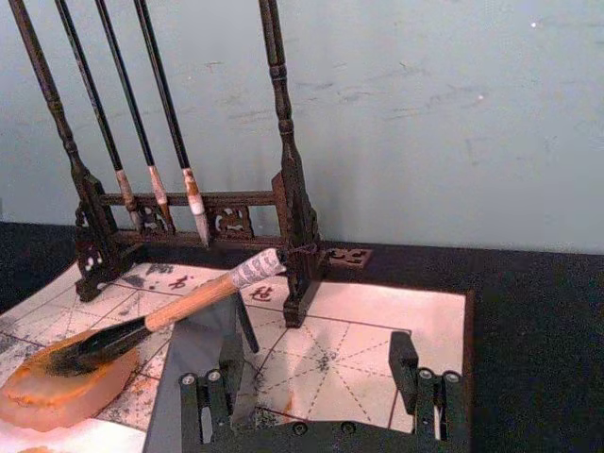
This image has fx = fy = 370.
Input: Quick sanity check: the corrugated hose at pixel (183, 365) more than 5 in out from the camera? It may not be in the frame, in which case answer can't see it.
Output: can't see it
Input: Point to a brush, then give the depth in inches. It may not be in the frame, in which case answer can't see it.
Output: (190, 304), 9.2 in
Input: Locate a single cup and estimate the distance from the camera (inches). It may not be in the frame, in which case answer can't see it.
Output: can't see it
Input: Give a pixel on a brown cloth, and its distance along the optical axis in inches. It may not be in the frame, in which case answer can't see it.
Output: can't see it
